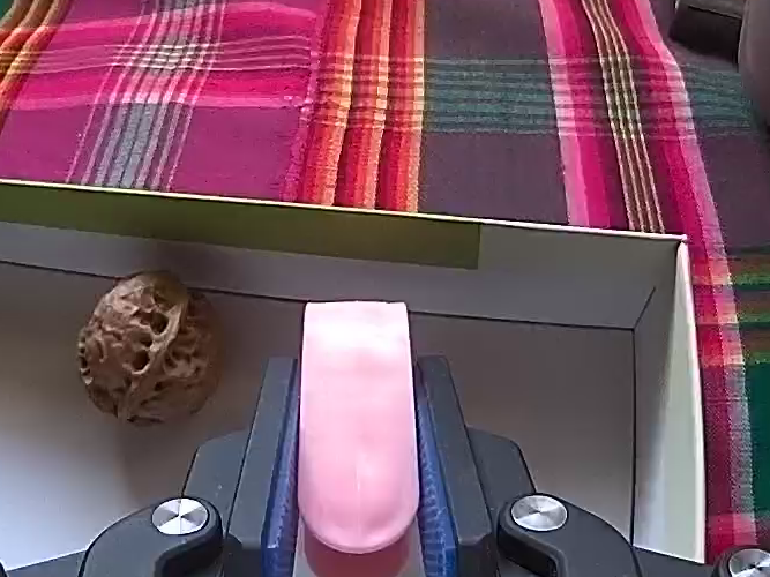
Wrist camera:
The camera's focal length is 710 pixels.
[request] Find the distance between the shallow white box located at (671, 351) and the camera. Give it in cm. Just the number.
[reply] 11.3
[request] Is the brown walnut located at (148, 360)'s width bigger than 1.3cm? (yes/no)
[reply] yes
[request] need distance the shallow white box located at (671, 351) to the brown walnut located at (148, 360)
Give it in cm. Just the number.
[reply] 9.5
